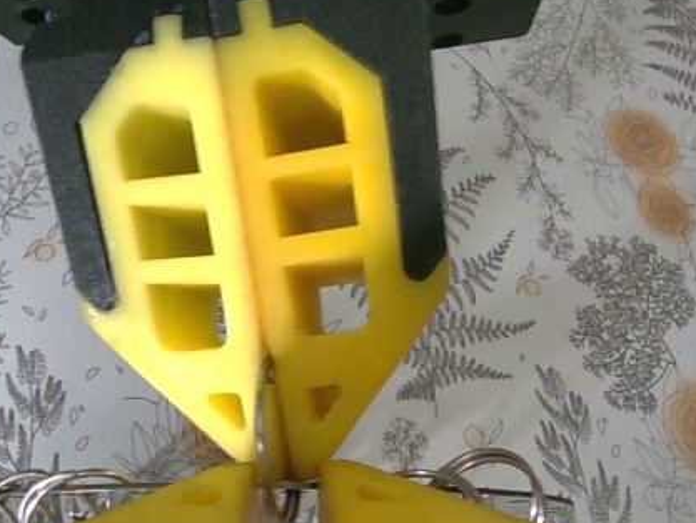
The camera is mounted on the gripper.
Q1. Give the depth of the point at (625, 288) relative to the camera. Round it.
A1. 12 inches.

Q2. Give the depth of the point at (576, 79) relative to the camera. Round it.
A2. 14 inches.

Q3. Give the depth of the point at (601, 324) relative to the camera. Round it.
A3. 12 inches.

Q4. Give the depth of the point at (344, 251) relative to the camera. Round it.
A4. 3 inches.

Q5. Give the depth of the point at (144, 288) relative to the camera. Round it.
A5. 3 inches.

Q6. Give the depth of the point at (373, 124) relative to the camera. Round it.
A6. 3 inches.

